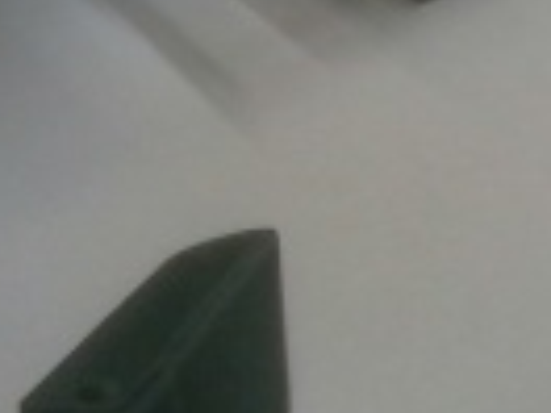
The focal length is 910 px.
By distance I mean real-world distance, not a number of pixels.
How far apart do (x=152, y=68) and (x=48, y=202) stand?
0.07 metres

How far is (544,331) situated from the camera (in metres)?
0.21

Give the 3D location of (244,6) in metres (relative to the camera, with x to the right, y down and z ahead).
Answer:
(-0.010, -0.080, 0.380)

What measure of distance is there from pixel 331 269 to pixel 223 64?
0.403 feet

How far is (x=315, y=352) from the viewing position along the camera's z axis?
232 mm

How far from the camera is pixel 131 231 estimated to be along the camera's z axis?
29.0 cm

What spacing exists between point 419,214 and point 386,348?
0.158 ft

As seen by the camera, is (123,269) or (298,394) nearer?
(298,394)

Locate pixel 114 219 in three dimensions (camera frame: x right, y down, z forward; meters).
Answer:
(-0.046, 0.004, 0.297)

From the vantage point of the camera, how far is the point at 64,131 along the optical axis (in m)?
0.34

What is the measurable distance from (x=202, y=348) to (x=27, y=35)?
13.81 inches

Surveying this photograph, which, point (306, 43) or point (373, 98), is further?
point (306, 43)

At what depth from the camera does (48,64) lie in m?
0.38

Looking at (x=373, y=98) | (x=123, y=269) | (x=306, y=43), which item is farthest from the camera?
(x=306, y=43)

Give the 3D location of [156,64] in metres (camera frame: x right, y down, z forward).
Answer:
(-0.042, -0.053, 0.362)

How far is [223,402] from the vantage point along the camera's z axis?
83 mm

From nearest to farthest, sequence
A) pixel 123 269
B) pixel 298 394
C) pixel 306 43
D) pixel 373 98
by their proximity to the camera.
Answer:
pixel 298 394 → pixel 123 269 → pixel 373 98 → pixel 306 43

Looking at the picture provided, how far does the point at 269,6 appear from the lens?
373mm

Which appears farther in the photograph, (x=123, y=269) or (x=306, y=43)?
(x=306, y=43)

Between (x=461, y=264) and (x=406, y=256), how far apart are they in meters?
0.02

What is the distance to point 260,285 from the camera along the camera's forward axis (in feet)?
0.30

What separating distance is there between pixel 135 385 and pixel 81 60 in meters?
0.32

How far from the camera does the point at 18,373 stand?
10.17 inches
